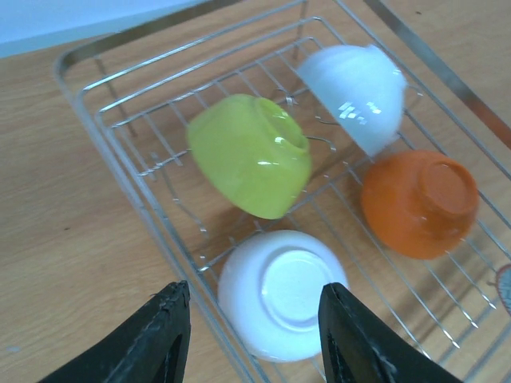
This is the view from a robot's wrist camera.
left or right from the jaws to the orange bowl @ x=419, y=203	right
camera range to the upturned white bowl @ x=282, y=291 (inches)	9.0
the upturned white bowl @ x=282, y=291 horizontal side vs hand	right
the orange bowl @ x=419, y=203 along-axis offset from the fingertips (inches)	6.9
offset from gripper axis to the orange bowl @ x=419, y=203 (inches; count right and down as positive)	(5.7, 2.4)
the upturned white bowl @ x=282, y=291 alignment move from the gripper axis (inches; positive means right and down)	(0.8, 3.8)
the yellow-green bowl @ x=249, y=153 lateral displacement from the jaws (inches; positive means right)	-0.2
